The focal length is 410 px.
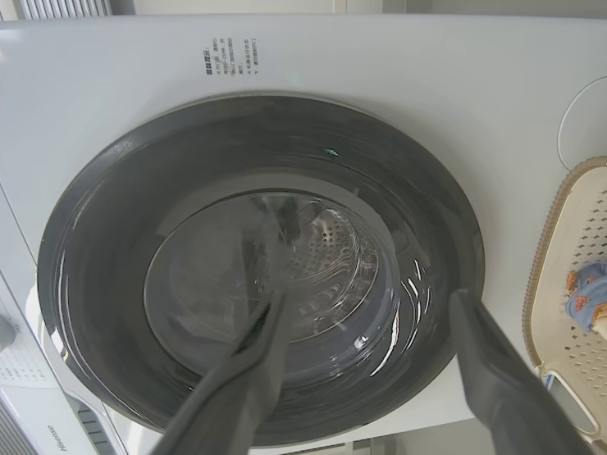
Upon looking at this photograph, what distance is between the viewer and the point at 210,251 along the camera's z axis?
0.49 meters

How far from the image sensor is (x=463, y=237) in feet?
1.44

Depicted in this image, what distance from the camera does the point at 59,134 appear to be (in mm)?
410

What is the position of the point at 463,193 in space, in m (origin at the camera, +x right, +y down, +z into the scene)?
(0.167, -0.036, 0.413)

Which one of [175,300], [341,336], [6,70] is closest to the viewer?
[6,70]

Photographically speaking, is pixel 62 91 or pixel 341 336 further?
pixel 341 336

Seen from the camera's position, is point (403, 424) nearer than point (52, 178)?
No

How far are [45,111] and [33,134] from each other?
0.083 ft

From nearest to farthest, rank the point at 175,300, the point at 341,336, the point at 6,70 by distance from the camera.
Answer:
the point at 6,70, the point at 175,300, the point at 341,336

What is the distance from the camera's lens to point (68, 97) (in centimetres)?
39.8

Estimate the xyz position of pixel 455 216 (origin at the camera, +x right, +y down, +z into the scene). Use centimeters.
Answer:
(16.4, -1.2, 42.5)

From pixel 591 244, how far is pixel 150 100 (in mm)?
519

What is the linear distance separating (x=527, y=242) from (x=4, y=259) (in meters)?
0.60

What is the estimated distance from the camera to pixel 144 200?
40.1cm

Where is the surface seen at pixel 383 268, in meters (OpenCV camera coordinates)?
(0.105, 0.054, 0.527)

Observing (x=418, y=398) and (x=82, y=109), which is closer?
(x=82, y=109)

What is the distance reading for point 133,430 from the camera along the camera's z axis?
0.57 m

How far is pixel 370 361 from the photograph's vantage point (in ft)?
1.81

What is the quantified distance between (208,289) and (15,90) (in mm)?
266

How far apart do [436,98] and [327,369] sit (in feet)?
1.28

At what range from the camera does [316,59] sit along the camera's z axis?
397 millimetres

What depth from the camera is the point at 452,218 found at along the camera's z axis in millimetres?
426

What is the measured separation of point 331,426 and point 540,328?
0.33m
